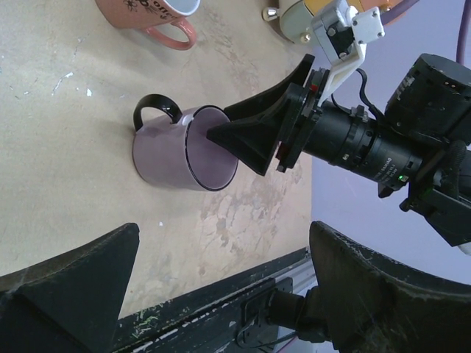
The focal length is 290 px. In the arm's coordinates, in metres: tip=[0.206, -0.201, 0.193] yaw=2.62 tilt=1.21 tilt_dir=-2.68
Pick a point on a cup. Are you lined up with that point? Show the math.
Cup: pixel (174, 154)
Where the gripper would land if lowered straight down: (54, 214)
Gap right in the image: about 0.071 m
Gap up in the image: about 0.055 m
Image right, in the arm's axes = (cos(yaw), sin(yaw)) = (cos(2.62), sin(2.62)) = (-0.867, 0.498)
Image up, in the arm's axes = (-sin(yaw), cos(yaw)) = (-0.498, -0.867)
Move = gap right * image right + gap up * image up = 0.071 * (-0.867, 0.498) + 0.055 * (-0.498, -0.867) = (-0.089, -0.012) m
New position = tip + move = (0.206, -0.201) + (-0.089, -0.012) = (0.117, -0.213) m
Distance to move = sqrt((-0.089)^2 + (-0.012)^2) = 0.090 m
Lined up (within 0.02 m)? 0.090 >= 0.02, so no
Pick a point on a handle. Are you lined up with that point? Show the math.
Handle: pixel (159, 102)
Where the gripper would land if lowered straight down: (54, 214)
Gap right in the image: about 0.051 m
Gap up in the image: about 0.100 m
Image right, in the arm's axes = (cos(yaw), sin(yaw)) = (cos(2.62), sin(2.62)) = (-0.867, 0.498)
Image up, in the arm's axes = (-sin(yaw), cos(yaw)) = (-0.498, -0.867)
Move = gap right * image right + gap up * image up = 0.051 * (-0.867, 0.498) + 0.100 * (-0.498, -0.867) = (-0.094, -0.061) m
New position = tip + move = (0.206, -0.201) + (-0.094, -0.061) = (0.112, -0.262) m
Distance to move = sqrt((-0.094)^2 + (-0.061)^2) = 0.112 m
Lined up (within 0.02 m)? 0.112 >= 0.02, so no
